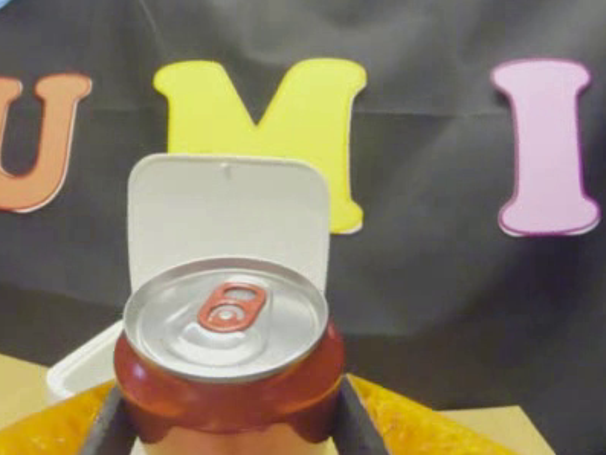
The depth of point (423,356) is 750 mm.
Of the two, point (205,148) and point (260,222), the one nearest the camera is point (260,222).
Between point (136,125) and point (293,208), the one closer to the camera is point (293,208).
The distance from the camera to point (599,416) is 707 mm.
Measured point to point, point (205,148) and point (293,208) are 381 mm apart.
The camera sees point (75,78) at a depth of 791 mm.
